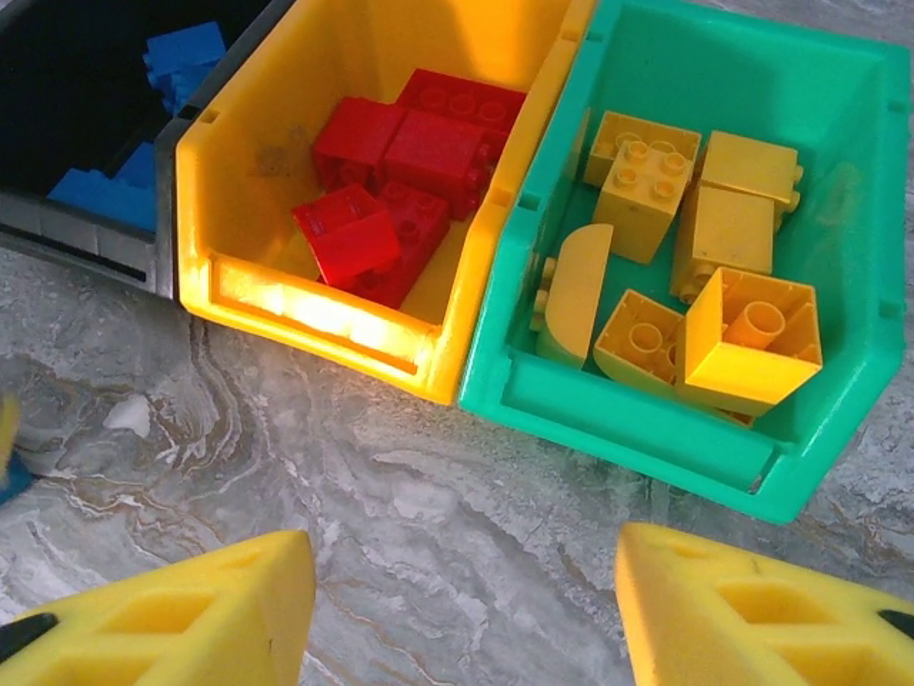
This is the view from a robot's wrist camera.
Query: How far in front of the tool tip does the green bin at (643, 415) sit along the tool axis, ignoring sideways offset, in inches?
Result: Close to 3.5 in.
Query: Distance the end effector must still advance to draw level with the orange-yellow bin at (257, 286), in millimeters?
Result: 135 mm forward.
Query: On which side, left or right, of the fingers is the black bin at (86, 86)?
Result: I'm going with left.
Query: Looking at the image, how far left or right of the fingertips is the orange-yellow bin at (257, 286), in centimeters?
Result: Just about 7.8 cm left.
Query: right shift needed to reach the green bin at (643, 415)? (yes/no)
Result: Yes.
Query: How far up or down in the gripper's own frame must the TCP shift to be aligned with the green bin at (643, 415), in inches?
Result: Move the gripper 1.2 in down.
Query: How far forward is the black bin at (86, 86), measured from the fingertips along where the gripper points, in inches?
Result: 9.3 in along the approach axis.
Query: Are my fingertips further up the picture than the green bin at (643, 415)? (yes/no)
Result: No.
